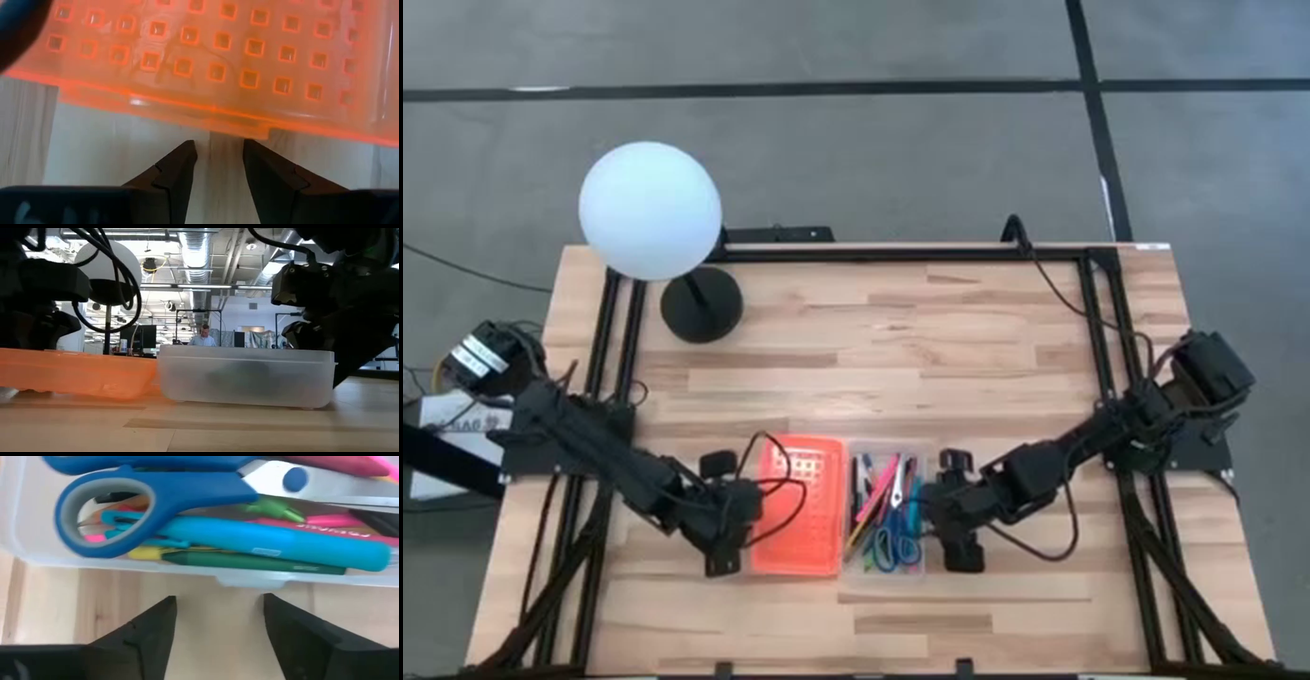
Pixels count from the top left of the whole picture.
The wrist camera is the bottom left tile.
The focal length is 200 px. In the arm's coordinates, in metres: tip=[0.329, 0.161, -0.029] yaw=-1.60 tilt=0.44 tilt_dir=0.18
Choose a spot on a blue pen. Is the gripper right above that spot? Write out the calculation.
Blue pen: pixel (274, 540)
Going straight down, the gripper lands at: (220, 603)
Offset right in the image ≈ 0.018 m
Offset up in the image ≈ 0.026 m
Image right, in the arm's axes = (cos(yaw), sin(yaw)) = (cos(-1.60), sin(-1.60)) = (-0.029, -1.000)
Image up, in the arm's axes = (-sin(yaw), cos(yaw)) = (1.000, -0.029)
Move = offset right * image right + offset up * image up = 0.018 * (-0.029, -1.000) + 0.026 * (1.000, -0.029) = (0.025, -0.019) m
New position = tip + move = (0.329, 0.161) + (0.025, -0.019) = (0.354, 0.142) m
Distance to move = sqrt(0.025^2 + (-0.019)^2) = 0.031 m
Lined up (within 0.02 m)? 0.031 >= 0.02, so no
